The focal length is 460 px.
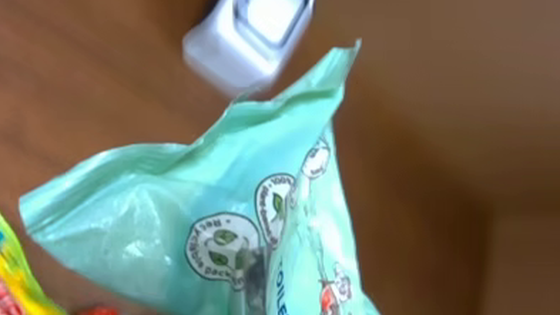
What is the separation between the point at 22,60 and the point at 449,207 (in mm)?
760

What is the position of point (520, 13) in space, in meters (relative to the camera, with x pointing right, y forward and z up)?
(0.266, 0.539, 0.159)

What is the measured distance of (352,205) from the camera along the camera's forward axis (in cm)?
66.0

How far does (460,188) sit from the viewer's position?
92.8 cm

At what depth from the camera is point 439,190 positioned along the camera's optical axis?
862 mm

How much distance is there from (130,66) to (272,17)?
148mm

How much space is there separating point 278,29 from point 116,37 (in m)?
0.159

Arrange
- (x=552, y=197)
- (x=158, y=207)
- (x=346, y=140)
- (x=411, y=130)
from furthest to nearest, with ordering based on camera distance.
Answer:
(x=552, y=197), (x=411, y=130), (x=346, y=140), (x=158, y=207)

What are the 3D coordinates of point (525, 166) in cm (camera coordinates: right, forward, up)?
(41.4, 81.0, -1.6)

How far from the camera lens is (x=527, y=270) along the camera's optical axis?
0.915 meters

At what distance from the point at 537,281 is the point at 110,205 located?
38.76 inches

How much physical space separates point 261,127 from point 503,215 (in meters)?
1.020

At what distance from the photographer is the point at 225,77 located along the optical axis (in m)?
0.484

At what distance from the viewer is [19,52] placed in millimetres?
357

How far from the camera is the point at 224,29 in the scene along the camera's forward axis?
43.6 cm

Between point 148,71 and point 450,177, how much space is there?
2.146 ft

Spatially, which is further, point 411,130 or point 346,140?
point 411,130

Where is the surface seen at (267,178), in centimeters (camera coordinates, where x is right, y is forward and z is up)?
(-0.3, 9.6, -0.5)

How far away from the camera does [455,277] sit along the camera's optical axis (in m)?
0.872

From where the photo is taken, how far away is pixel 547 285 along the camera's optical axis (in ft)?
2.885

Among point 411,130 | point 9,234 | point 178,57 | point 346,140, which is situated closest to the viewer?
point 9,234

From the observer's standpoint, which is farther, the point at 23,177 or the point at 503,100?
the point at 503,100

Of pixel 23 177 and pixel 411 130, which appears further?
pixel 411 130
